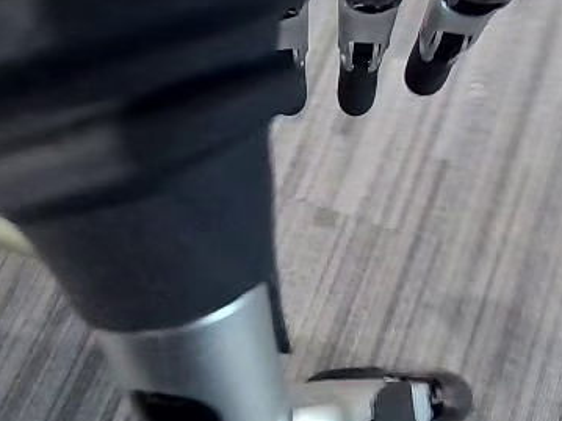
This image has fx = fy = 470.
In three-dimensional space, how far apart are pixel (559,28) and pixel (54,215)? About 724 millimetres apart.
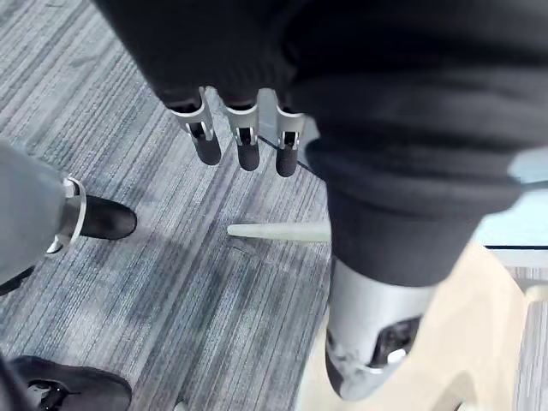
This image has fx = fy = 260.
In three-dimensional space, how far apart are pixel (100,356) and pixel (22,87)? About 478 millimetres apart.
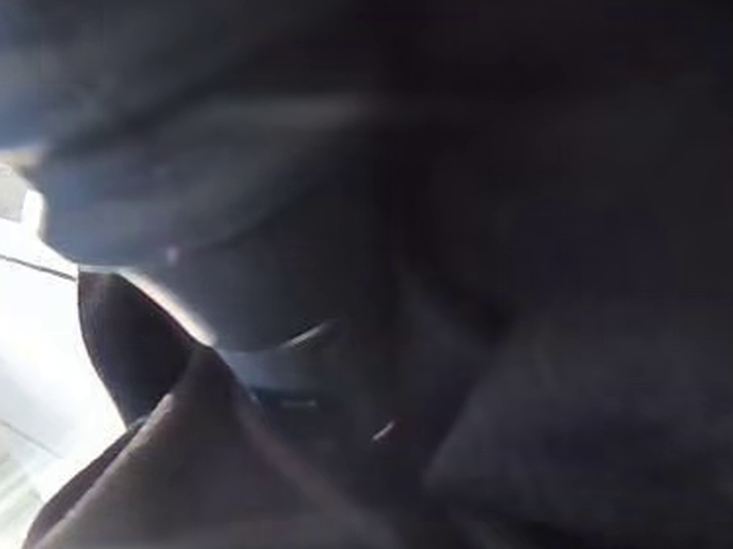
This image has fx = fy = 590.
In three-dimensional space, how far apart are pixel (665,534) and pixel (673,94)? About 50 millimetres apart.
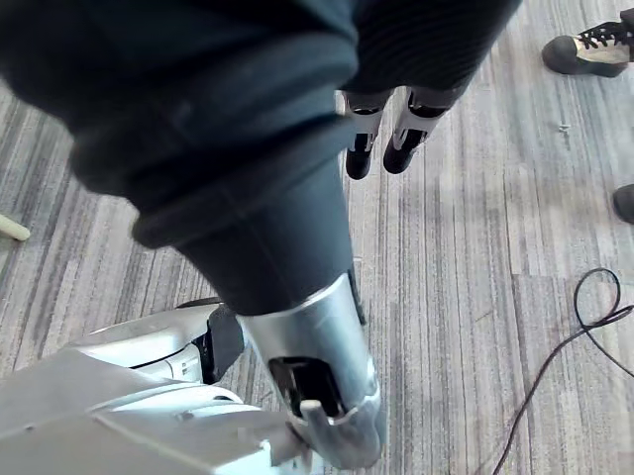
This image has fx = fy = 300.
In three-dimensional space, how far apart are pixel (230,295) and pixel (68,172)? About 654 millimetres apart.
